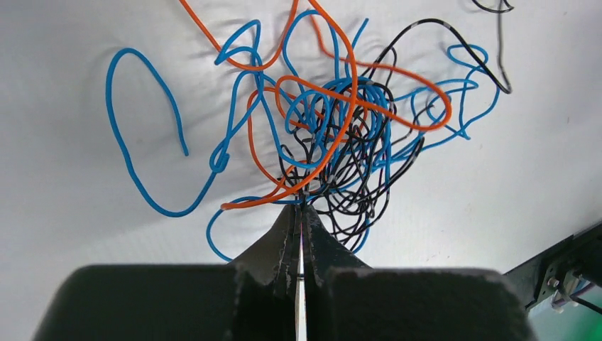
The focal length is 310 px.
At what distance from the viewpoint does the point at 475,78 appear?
0.709 ft

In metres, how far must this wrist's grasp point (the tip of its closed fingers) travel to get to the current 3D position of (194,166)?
0.059

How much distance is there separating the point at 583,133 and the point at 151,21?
39.2 cm

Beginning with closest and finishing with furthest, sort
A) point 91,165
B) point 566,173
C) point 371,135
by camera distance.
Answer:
point 91,165 → point 371,135 → point 566,173

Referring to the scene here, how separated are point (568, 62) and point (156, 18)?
12.30 inches

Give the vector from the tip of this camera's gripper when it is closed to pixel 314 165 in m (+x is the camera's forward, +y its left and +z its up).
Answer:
(0.015, -0.007, 0.022)

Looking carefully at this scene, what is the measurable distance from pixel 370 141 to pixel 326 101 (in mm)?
36

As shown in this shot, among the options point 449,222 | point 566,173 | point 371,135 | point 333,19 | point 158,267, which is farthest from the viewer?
point 566,173

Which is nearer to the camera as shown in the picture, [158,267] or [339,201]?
[158,267]

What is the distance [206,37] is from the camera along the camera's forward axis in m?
0.139

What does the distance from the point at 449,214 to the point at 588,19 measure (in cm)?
19.1

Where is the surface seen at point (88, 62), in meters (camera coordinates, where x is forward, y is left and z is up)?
(0.124, 0.088, 0.045)

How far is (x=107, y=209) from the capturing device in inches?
5.75

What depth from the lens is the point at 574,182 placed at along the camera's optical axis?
33.9 cm

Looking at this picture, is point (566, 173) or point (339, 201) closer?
point (339, 201)

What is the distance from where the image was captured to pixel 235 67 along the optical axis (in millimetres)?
148

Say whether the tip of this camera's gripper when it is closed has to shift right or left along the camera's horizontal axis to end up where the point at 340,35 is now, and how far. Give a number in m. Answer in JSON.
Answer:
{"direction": "right", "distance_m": 0.020}

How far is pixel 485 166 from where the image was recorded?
0.258 metres

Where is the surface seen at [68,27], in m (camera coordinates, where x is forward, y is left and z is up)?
(0.118, 0.092, 0.057)

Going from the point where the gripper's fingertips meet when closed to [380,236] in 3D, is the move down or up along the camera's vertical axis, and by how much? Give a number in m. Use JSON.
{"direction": "down", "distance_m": 0.030}

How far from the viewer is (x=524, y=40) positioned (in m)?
0.223

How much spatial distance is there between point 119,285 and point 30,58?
13.2 centimetres

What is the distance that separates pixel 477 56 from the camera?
0.685ft

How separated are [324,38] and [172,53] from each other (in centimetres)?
7.6

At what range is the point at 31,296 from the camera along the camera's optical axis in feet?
0.476

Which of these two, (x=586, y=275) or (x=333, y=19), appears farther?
(x=586, y=275)

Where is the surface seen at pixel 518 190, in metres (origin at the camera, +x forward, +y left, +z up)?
(0.293, -0.207, -0.016)
